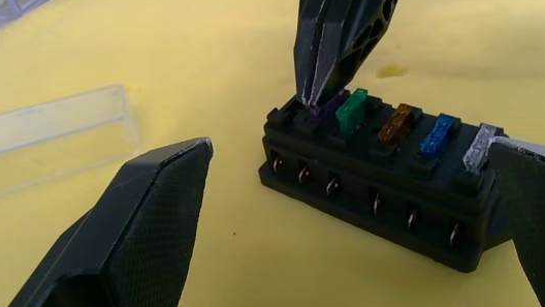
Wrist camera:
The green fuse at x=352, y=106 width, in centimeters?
1.0 cm
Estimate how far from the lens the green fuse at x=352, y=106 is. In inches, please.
6.4 in
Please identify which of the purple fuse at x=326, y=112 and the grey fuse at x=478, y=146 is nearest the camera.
the grey fuse
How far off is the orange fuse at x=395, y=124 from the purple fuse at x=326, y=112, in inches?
1.2 in
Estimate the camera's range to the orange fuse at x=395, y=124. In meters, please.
0.156 m
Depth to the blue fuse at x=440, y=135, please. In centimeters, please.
14.9 cm
